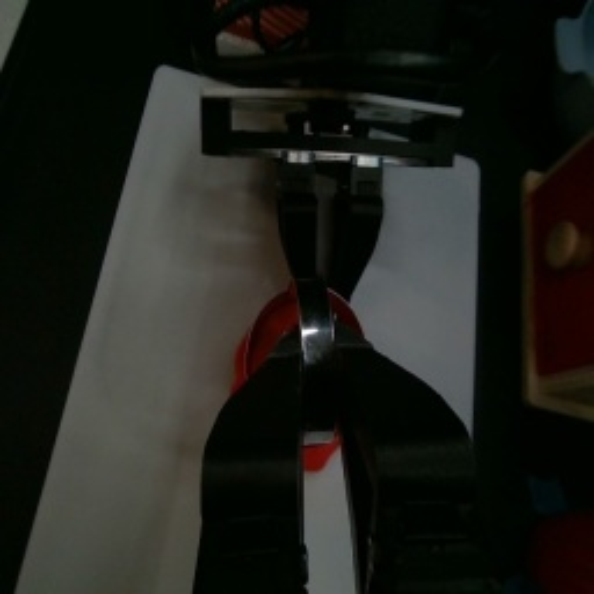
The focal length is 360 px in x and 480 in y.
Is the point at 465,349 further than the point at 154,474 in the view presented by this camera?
Yes

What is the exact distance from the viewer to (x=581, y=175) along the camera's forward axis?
0.250 m

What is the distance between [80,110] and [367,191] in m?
0.225

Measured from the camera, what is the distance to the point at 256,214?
10.87 inches

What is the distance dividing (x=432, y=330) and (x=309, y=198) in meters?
0.130

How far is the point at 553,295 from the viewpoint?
25.9 cm

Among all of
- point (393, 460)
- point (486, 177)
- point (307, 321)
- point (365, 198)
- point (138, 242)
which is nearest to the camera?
point (393, 460)

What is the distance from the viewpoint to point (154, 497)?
0.229 m

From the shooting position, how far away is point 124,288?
252 millimetres

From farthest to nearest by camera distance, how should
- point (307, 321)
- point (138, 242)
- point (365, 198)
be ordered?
point (138, 242), point (365, 198), point (307, 321)

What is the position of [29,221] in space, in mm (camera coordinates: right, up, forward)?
(-189, 40, 254)

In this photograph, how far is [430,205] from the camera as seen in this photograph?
0.973ft

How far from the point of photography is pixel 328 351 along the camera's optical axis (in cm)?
11.2

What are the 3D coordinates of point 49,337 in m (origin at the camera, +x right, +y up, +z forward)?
(-0.165, -0.020, 0.240)

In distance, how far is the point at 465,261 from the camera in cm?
29.0

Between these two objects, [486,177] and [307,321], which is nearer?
[307,321]

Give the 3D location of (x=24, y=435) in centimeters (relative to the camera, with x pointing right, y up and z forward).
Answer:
(-17.2, -6.5, 22.7)

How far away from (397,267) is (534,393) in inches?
4.74

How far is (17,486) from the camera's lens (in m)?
0.221

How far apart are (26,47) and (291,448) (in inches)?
13.38

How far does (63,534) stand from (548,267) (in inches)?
13.91

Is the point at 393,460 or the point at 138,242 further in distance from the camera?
the point at 138,242

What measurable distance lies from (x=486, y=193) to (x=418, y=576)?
299mm
